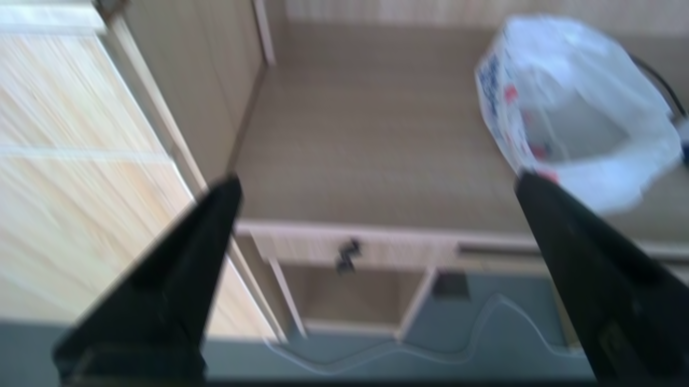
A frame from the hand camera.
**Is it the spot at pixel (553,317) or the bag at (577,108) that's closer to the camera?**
the bag at (577,108)

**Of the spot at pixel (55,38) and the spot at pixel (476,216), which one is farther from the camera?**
the spot at pixel (476,216)

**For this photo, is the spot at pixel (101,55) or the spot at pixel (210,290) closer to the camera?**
the spot at pixel (210,290)

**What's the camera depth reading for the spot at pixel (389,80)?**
609 millimetres

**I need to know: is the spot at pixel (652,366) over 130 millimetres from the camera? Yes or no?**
no

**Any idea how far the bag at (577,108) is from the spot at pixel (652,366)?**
618 millimetres

